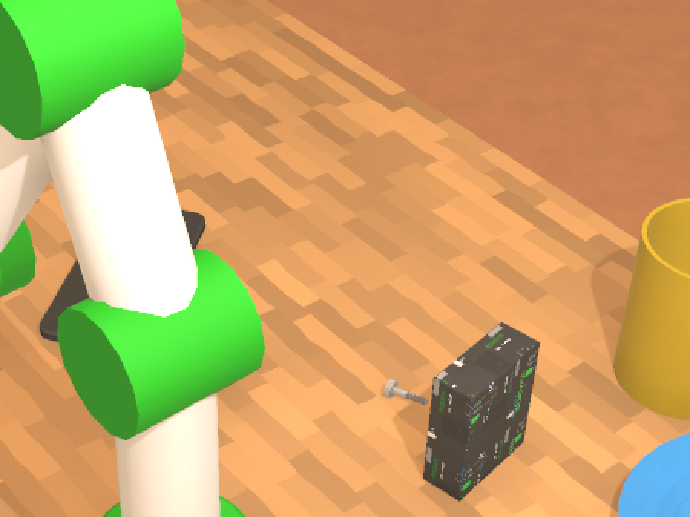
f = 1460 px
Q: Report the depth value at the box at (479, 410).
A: Approx. 84.6 cm
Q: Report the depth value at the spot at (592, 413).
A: Approx. 95.1 cm
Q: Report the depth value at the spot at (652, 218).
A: Approx. 93.6 cm
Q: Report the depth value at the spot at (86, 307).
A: Approx. 68.4 cm
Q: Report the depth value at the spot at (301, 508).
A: Approx. 87.4 cm
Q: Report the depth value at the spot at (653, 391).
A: Approx. 94.6 cm
